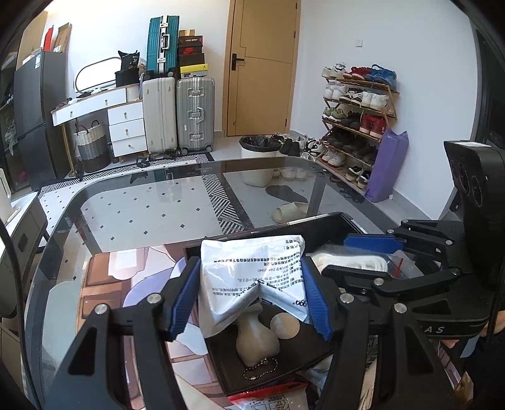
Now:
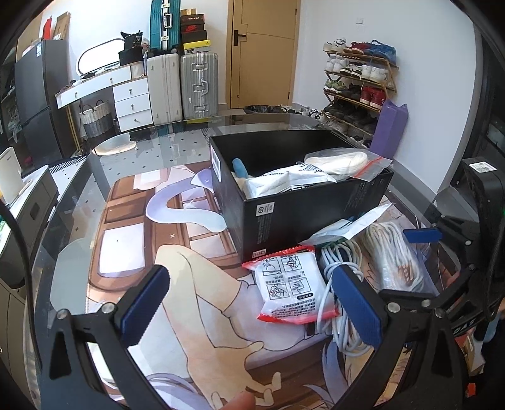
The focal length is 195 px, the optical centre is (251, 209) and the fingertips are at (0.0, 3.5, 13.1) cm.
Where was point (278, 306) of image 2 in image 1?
out of view
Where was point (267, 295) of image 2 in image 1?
out of view
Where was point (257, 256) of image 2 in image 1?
[243, 396]
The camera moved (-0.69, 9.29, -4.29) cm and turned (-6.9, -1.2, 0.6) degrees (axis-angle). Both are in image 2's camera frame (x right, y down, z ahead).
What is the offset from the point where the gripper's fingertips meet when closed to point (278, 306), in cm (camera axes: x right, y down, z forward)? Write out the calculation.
Match in image 1: out of view, so can't triangulate
Depth ≈ 12.1 cm
Right of the camera ≈ 1.9 cm
Down from the camera ≈ 6.6 cm
Offset = (right, down, depth) − fingertips = (1.9, 6.6, 12.1) − (0.0, 3.5, 13.1) = (1.9, 3.1, -1.0) cm
Between the fingers? no
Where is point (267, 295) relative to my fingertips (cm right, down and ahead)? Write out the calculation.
Match in image 1: out of view, so can't triangulate
Depth ≈ 12.5 cm
Right of the camera ≈ 1.1 cm
Down from the camera ≈ 5.9 cm
Offset = (right, down, depth) − fingertips = (1.1, 5.9, 12.5) − (0.0, 3.5, 13.1) = (1.1, 2.4, -0.6) cm
Between the fingers? no
